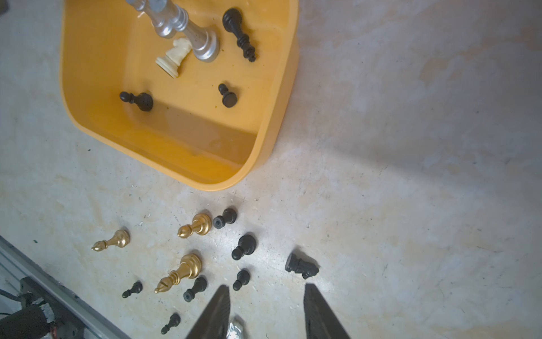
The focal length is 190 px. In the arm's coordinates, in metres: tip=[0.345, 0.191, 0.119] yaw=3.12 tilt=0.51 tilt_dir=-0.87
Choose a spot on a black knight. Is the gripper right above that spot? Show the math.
Black knight: at (303, 265)
Going straight down, the gripper lands at: (305, 222)
Offset right in the picture: about 0.001 m
Offset up in the picture: about -0.039 m
Picture right, in the arm's axes = (cos(yaw), sin(yaw)) = (cos(3.12), sin(3.12)) = (-1.000, 0.022)
Picture up, in the arm's axes = (-sin(yaw), cos(yaw)) = (-0.022, -1.000)
Move = offset right * picture right + offset up * picture up = 0.001 * (-1.000, 0.022) + (-0.039) * (-0.022, -1.000) = (0.000, 0.039) m
Target = tip + move = (0.345, 0.191) + (0.000, 0.039) = (0.345, 0.230) m
Length of the move = sqrt(0.000^2 + 0.039^2) = 0.039 m
Lined up (within 0.02 m)? 0.039 >= 0.02, so no
